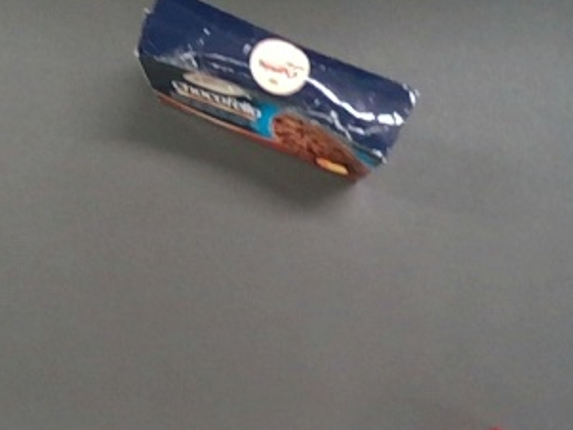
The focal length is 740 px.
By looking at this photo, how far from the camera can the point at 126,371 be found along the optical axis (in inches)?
20.62

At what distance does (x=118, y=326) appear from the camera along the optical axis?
52.6 cm

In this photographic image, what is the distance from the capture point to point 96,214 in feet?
1.742

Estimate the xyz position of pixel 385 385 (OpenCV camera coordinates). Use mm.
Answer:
(73, 126, 537)

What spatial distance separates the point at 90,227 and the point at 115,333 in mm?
80

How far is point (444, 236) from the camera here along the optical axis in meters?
0.548

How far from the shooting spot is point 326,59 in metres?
0.421

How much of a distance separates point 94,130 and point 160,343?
0.533 feet

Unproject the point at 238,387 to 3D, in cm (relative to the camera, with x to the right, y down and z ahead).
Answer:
(-3.5, 12.7, 52.9)

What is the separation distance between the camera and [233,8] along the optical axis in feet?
1.800

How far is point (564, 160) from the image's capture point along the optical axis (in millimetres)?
558

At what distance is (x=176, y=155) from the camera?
53.8 centimetres

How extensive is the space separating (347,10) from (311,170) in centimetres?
11.8

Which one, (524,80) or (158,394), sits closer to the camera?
(158,394)

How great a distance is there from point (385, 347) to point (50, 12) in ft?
1.129

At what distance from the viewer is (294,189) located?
542 millimetres

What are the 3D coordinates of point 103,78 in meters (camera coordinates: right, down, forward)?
(-0.133, -0.097, 0.539)

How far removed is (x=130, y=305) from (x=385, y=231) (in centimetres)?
19.4

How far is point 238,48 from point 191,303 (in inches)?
7.78

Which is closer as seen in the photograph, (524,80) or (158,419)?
(158,419)
